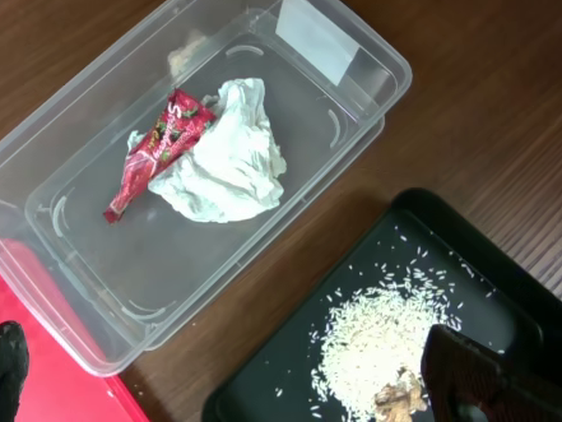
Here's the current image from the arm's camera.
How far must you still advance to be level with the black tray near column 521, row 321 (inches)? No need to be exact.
8
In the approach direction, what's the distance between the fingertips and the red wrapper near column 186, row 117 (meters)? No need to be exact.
0.30
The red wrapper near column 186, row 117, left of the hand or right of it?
left
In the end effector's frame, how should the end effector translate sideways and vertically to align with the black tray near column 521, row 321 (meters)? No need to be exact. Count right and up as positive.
0.26, -0.18
